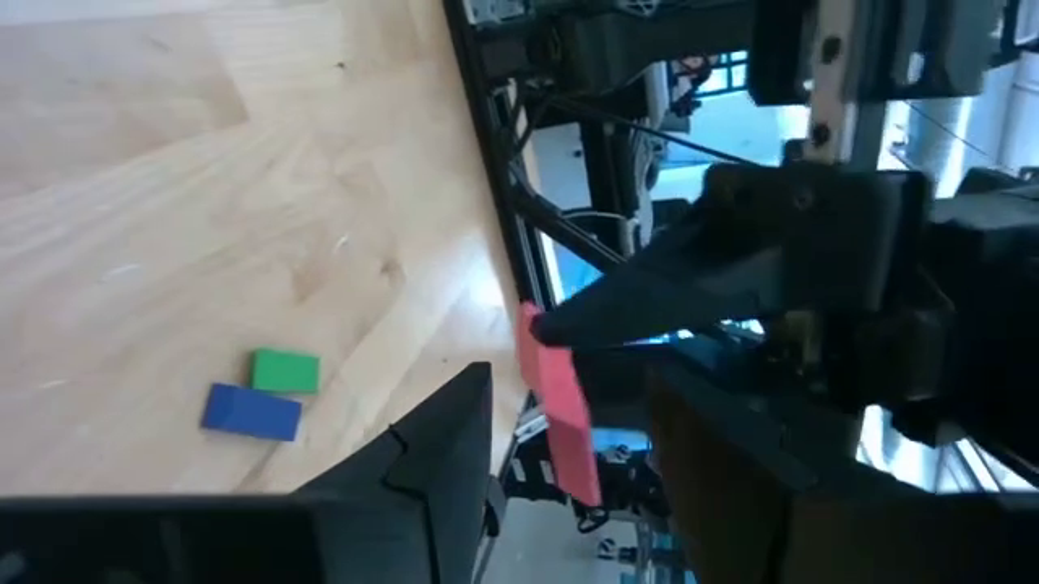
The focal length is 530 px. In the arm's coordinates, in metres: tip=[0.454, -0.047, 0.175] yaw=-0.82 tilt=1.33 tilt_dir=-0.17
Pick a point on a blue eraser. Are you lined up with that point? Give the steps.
Blue eraser: pixel (247, 412)
Where the gripper would land if it went straight down: (7, 407)
Error right in the picture ≈ 0.086 m
Error up in the picture ≈ 0.004 m
Picture right, in the arm's axes = (cos(yaw), sin(yaw)) = (cos(-0.82), sin(-0.82)) = (0.682, -0.731)
Picture up, in the arm's axes = (-sin(yaw), cos(yaw)) = (0.731, 0.682)
Move = error right · picture right + error up · picture up = 0.086 · (0.682, -0.731) + 0.004 · (0.731, 0.682) = (0.062, -0.060) m
New position = tip + move = (0.454, -0.047) + (0.062, -0.060) = (0.516, -0.107) m
Distance to move = √(0.062² + (-0.060)²) = 0.086 m
Lined up (within 0.02 m)? 0.086 ≥ 0.02, so no
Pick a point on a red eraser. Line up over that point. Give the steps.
Red eraser: pixel (546, 362)
Where the gripper would land if it went straight down: (7, 407)
Error right in the picture ≈ 0.008 m
Error up in the picture ≈ 0.007 m
Picture right, in the arm's axes = (cos(yaw), sin(yaw)) = (cos(-0.82), sin(-0.82)) = (0.682, -0.731)
Picture up, in the arm's axes = (-sin(yaw), cos(yaw)) = (0.731, 0.682)
Move = error right · picture right + error up · picture up = 0.008 · (0.682, -0.731) + 0.007 · (0.731, 0.682) = (0.011, -0.001) m
New position = tip + move = (0.454, -0.047) + (0.011, -0.001) = (0.465, -0.048) m
Distance to move = √(0.011² + (-0.001)²) = 0.011 m
Already lined up (within 0.02 m)? 0.011 < 0.02, so yes
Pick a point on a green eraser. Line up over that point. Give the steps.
Green eraser: pixel (283, 370)
Where the gripper would land if it went straight down: (7, 407)
Error right in the picture ≈ 0.103 m
Error up in the picture ≈ 0.026 m
Picture right, in the arm's axes = (cos(yaw), sin(yaw)) = (cos(-0.82), sin(-0.82)) = (0.682, -0.731)
Picture up, in the arm's axes = (-sin(yaw), cos(yaw)) = (0.731, 0.682)
Move = error right · picture right + error up · picture up = 0.103 · (0.682, -0.731) + 0.026 · (0.731, 0.682) = (0.089, -0.058) m
New position = tip + move = (0.454, -0.047) + (0.089, -0.058) = (0.543, -0.105) m
Distance to move = √(0.089² + (-0.058)²) = 0.106 m
Already lined up (within 0.02 m)? 0.106 ≥ 0.02, so no
